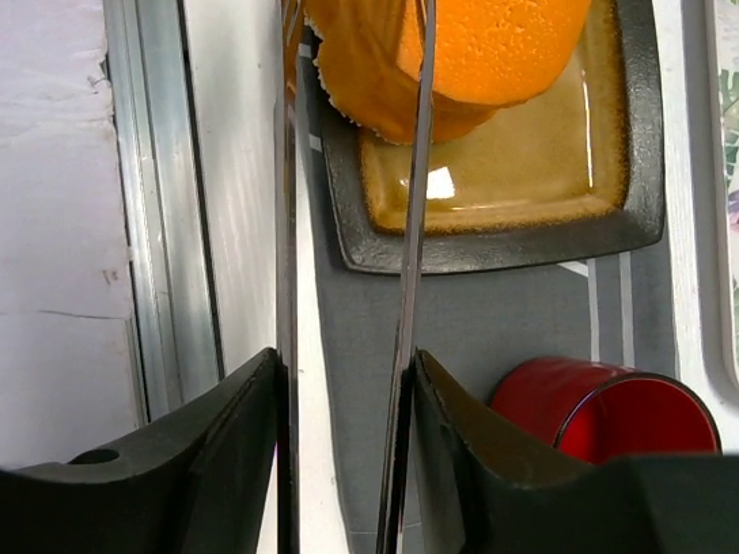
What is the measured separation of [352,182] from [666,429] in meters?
0.206

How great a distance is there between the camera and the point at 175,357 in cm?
28.7

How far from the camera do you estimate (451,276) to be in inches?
12.11

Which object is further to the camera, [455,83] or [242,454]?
[455,83]

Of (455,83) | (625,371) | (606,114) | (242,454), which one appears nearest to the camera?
(242,454)

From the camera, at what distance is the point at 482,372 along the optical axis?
12.19 inches

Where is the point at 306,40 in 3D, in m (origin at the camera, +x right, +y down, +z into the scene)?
(-0.033, -0.123, 0.281)

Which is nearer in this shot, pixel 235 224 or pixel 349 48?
pixel 349 48

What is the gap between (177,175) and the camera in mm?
290

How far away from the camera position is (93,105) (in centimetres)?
27.7

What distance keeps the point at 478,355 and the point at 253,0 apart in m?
0.236

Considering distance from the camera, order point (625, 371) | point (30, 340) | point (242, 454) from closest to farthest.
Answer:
1. point (242, 454)
2. point (625, 371)
3. point (30, 340)

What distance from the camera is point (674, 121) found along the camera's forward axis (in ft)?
1.117

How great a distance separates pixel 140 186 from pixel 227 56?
0.086 m

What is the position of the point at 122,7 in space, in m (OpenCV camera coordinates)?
(-0.131, -0.143, 0.286)

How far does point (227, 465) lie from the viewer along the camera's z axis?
8.7cm

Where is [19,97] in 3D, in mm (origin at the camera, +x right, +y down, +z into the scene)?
(-178, -91, 271)

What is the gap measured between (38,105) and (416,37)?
0.650ft

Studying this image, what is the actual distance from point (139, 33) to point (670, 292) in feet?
1.113

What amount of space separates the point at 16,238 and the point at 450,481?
0.276m

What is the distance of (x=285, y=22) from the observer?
294 mm

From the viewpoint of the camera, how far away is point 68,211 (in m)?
0.274

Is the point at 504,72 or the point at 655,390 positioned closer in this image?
the point at 504,72
